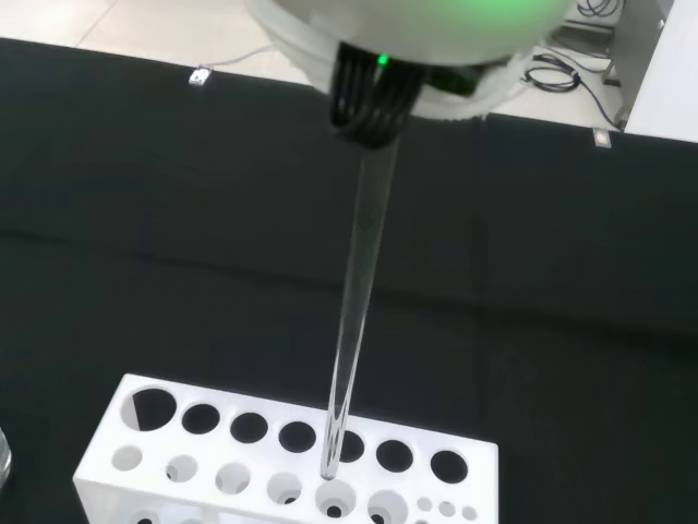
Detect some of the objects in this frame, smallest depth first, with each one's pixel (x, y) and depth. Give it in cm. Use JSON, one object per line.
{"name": "white test tube rack", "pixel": [160, 452], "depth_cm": 37.1}
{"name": "clear glass container", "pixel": [4, 449], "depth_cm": 44.3}

